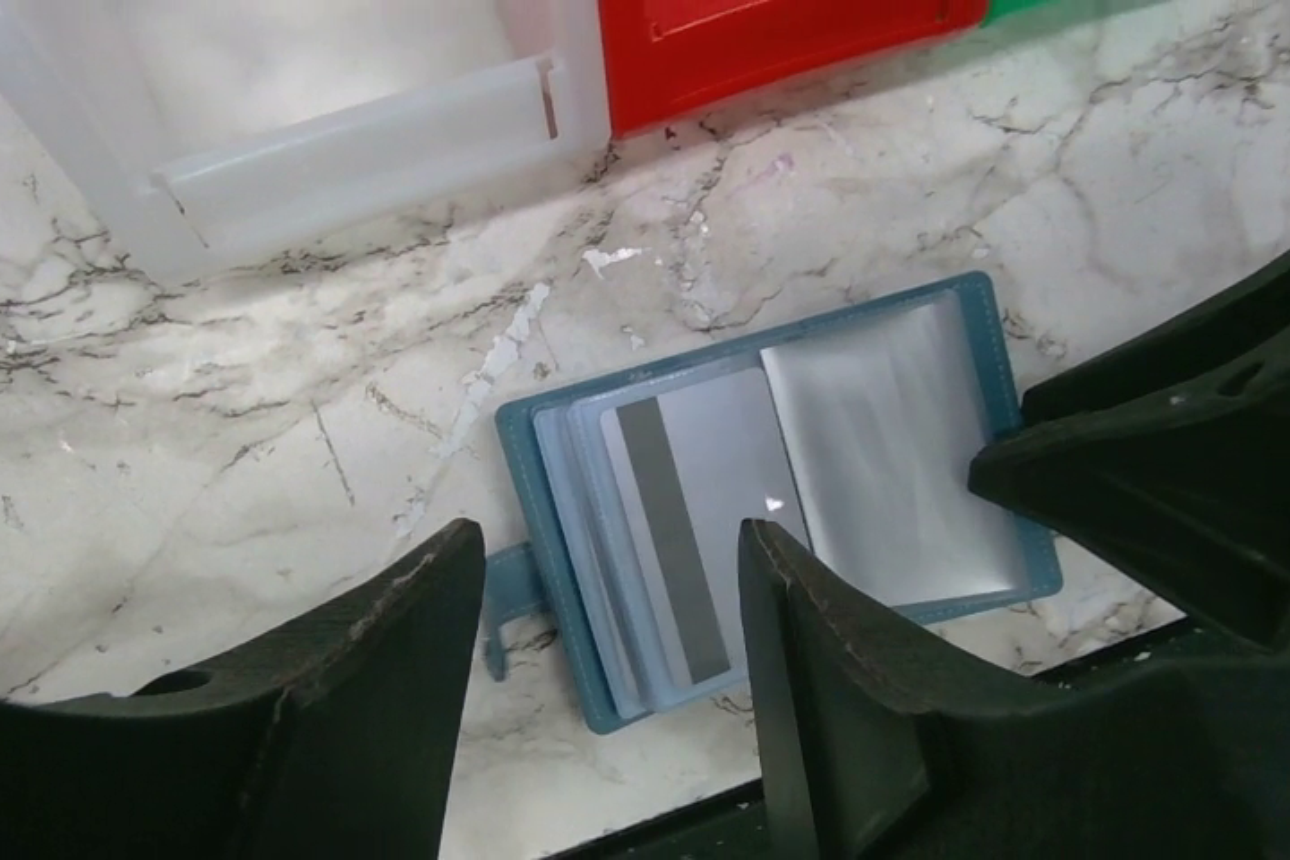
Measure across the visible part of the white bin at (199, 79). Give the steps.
Actual span ≈ 12.4 cm
Edges: (42, 141), (606, 141)
Apparent span = 606 − 42 = 564 px
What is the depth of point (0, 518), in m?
0.20
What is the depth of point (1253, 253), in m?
0.29
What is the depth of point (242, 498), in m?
0.22
